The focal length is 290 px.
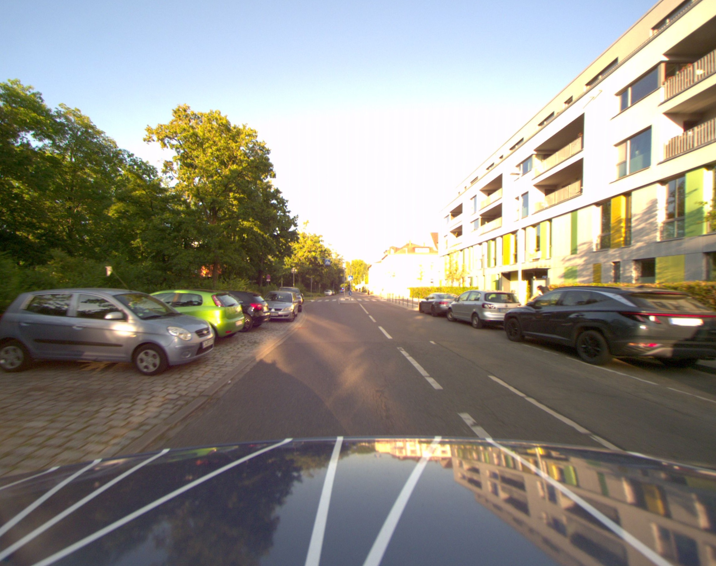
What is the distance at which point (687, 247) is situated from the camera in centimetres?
1407

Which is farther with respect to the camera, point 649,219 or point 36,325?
point 649,219

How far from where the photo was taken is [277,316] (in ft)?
41.9

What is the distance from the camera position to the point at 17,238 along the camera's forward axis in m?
17.3

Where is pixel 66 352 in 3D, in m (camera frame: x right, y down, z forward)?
(-4.95, 1.18, 4.56)

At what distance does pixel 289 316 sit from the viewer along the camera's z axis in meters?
13.2

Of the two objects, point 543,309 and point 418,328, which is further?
point 418,328

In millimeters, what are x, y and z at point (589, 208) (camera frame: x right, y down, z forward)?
(14474, -4680, 19333)

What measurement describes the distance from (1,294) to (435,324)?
507 inches

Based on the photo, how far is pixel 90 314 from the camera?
5906 mm

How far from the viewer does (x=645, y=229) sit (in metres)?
15.9

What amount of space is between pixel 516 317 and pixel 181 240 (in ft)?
46.3

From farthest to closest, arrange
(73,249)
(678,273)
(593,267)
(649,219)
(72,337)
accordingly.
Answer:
(73,249), (593,267), (649,219), (678,273), (72,337)

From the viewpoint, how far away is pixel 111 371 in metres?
4.82

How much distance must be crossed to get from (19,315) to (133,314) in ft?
5.86

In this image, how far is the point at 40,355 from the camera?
15.1 ft

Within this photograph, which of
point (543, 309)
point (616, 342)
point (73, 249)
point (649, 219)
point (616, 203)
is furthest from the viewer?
point (73, 249)

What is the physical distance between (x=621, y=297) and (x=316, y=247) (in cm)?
4864

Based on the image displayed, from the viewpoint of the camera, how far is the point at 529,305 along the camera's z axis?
8.26 meters

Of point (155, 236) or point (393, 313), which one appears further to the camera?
point (393, 313)

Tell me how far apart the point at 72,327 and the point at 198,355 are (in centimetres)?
209

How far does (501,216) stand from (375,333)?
82.4 feet

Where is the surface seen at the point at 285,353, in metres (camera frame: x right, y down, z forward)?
(-1.96, 1.88, 7.58)
